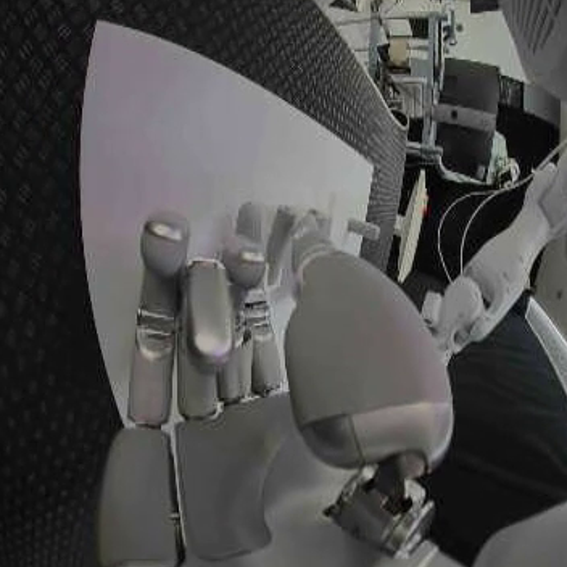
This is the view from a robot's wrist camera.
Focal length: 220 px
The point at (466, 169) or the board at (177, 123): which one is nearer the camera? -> board at (177, 123)
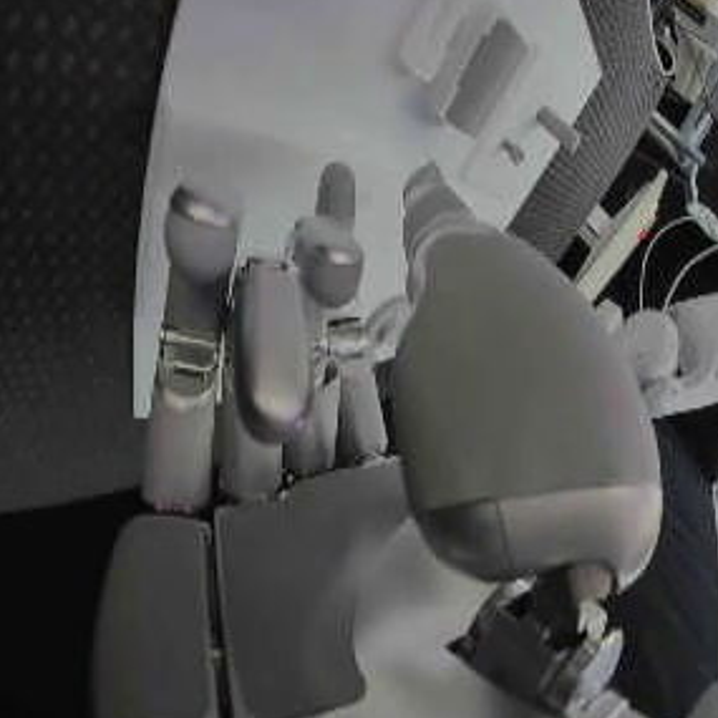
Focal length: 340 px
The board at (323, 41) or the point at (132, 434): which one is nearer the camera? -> board at (323, 41)
